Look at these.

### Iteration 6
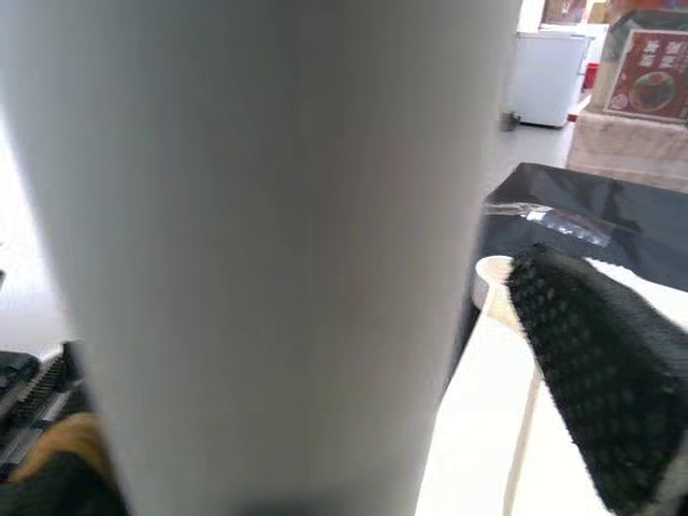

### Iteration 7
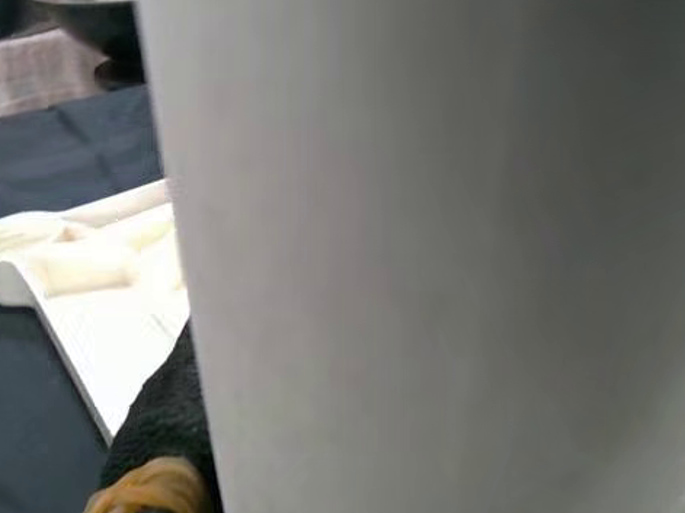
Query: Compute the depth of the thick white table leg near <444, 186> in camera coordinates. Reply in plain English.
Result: Roughly 1.7 inches.
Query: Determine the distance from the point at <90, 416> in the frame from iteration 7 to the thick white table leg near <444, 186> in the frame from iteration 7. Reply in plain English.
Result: Best guess: 8.3 inches.
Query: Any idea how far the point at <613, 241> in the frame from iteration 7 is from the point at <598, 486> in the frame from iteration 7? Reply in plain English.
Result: Best guess: 1.1 inches.
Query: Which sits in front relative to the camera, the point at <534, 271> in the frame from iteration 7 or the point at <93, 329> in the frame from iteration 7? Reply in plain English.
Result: Closer: the point at <534, 271> in the frame from iteration 7
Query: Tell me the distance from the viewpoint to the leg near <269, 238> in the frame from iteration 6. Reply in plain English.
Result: Depth: 1.8 inches.
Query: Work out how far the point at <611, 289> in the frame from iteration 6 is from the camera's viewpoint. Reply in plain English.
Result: That's 2.9 inches.
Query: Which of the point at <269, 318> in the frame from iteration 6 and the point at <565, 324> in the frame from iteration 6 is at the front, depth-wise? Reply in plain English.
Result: I'd say the point at <269, 318> in the frame from iteration 6.
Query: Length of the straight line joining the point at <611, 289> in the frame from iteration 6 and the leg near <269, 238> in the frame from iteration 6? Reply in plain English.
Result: Close to 2.5 inches.
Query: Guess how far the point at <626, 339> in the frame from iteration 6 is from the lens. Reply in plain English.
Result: The camera is 2.5 inches from the point at <626, 339> in the frame from iteration 6.
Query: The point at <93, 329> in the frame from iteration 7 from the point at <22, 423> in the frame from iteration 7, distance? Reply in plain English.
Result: It comes to 1.8 inches.
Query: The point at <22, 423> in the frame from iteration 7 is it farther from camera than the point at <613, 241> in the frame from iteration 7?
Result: yes
